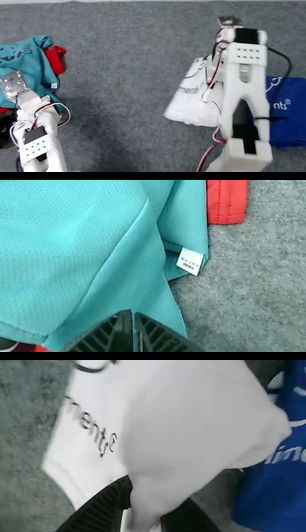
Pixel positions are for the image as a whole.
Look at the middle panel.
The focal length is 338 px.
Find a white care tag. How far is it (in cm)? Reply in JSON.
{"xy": [189, 262], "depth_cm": 19.3}
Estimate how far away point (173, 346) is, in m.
0.106
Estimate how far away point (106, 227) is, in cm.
12.8
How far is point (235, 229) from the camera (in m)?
0.219
